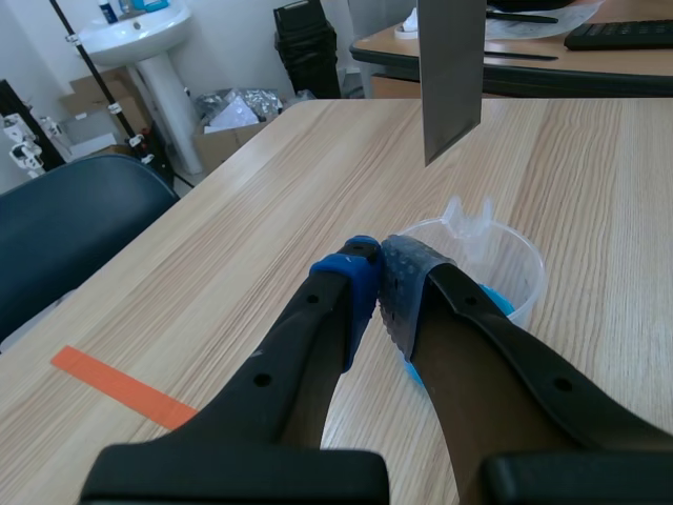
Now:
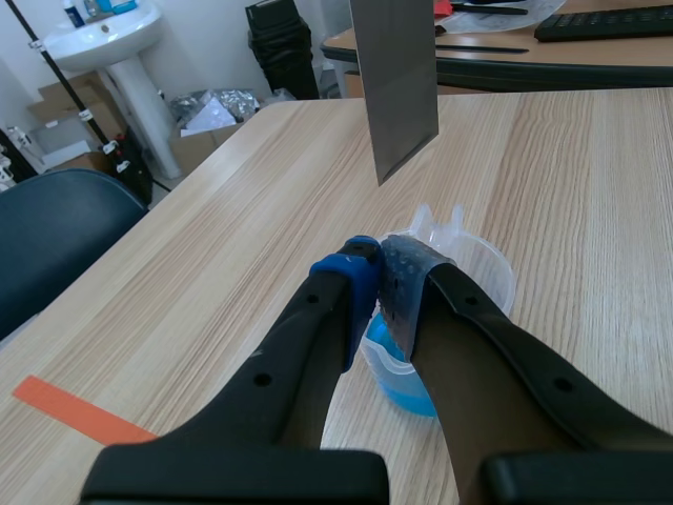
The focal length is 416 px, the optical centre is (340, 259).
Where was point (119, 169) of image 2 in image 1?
[144, 162]
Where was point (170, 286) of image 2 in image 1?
[201, 269]
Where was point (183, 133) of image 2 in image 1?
[206, 129]
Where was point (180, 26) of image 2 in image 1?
[209, 26]
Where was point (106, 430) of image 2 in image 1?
[140, 399]
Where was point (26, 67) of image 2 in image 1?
[60, 60]
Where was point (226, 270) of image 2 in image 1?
[255, 256]
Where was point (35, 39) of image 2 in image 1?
[71, 33]
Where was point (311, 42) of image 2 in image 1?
[337, 46]
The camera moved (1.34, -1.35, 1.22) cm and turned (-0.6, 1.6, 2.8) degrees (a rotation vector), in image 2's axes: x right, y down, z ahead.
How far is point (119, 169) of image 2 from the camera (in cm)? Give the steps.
Same point in image 1: (144, 162)
Lens distortion: small
Corrected for the turn = (144, 162) rotated by (0.6, -1.6, -2.8) degrees = (124, 166)
Parallax in x = 124 - 119 = 5 px, too small to triangulate
Depth ≈ 186.2 cm
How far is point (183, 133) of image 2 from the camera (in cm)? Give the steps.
Same point in image 1: (206, 129)
Lens distortion: small
Corrected for the turn = (206, 129) rotated by (0.6, -1.6, -2.8) degrees = (186, 130)
Parallax in x = 186 - 183 = 3 px, too small to triangulate
Depth ≈ 208.3 cm
